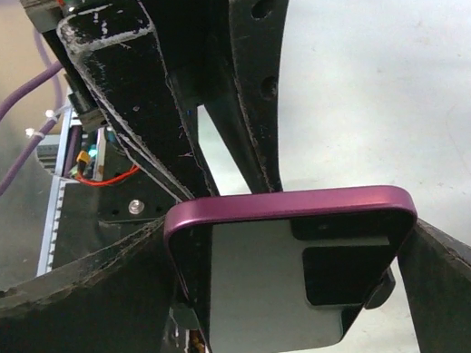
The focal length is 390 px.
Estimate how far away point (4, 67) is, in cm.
44.6
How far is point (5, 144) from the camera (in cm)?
39.7
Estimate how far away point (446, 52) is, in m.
0.557
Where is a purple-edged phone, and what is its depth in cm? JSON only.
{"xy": [284, 254], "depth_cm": 11.5}
